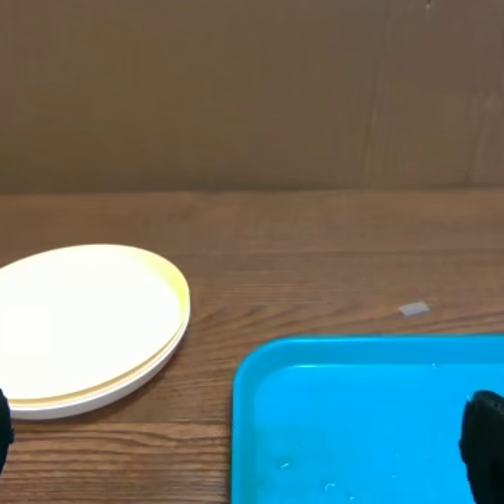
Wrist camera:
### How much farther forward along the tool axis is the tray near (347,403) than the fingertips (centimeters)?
16.1 cm

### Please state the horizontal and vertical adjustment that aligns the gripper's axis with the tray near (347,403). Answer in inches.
right by 2.9 in, down by 6.2 in

